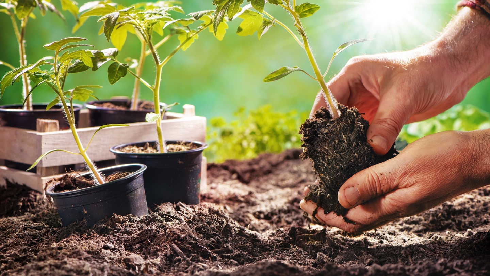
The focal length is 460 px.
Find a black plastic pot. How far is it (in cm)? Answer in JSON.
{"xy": [103, 197], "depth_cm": 48.6}
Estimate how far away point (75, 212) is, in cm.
48.3
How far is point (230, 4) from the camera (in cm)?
47.1
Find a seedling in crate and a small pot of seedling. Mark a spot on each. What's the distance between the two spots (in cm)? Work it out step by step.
Seedling in crate: pixel (146, 32), depth ≈ 57.2 cm
Small pot of seedling: pixel (161, 148), depth ≈ 59.3 cm
Difference in the image plane ≈ 14.5 cm
Depth difference = 59.3 − 57.2 = 2.1 cm
Total distance = √(difference in the image plane² + depth difference²) = √(14.5² + 2.1²) = 14.7 cm
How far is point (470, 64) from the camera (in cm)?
61.3
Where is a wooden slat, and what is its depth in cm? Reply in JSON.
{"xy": [115, 139], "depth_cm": 67.1}
